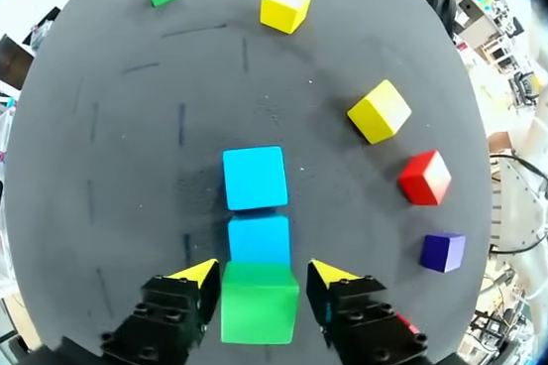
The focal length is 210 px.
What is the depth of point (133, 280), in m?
0.12
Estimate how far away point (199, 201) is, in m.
0.13
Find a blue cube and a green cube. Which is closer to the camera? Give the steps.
Blue cube: at (255, 170), depth ≈ 10.3 cm
Green cube: at (259, 294), depth ≈ 7.1 cm
Compare the depths: 7.1 < 10.3
Answer: green cube
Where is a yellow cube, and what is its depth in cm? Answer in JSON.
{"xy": [380, 114], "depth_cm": 11.1}
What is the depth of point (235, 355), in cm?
12.2
